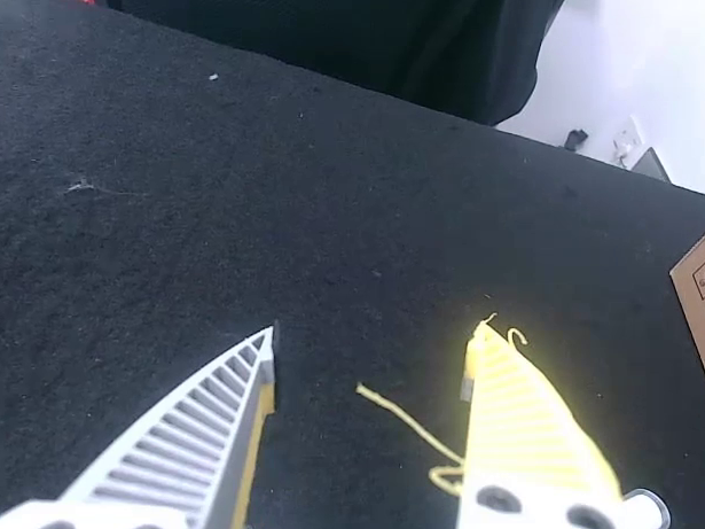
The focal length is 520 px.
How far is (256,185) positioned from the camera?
34.4cm

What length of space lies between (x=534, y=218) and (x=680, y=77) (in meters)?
1.40

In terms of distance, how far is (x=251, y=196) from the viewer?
334mm

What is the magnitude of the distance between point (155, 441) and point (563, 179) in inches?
16.89

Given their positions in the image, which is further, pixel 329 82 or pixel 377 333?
pixel 329 82

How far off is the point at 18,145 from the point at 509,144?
378 mm

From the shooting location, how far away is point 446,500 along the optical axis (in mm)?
219

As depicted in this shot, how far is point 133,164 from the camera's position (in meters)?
0.33

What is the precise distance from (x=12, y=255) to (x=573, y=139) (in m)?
2.04

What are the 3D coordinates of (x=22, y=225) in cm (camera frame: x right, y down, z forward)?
(-17.6, -2.1, 27.5)

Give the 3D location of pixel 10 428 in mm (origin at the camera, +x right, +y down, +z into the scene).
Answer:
(-133, 64, 200)

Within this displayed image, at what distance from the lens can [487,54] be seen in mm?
698

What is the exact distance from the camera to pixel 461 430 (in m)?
0.25

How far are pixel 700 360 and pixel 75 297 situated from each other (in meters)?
0.36

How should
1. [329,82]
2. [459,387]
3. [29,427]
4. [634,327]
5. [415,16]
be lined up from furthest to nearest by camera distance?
1. [415,16]
2. [329,82]
3. [634,327]
4. [459,387]
5. [29,427]

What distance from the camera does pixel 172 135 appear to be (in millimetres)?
362

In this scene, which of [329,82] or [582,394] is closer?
[582,394]

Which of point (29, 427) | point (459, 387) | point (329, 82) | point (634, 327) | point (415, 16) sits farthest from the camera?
point (415, 16)

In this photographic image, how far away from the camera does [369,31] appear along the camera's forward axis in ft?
2.25

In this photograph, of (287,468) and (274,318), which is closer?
(287,468)

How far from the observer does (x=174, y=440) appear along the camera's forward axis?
0.08 m

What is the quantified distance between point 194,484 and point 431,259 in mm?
268

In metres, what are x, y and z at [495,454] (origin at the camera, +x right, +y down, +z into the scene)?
(0.026, 0.034, 0.095)
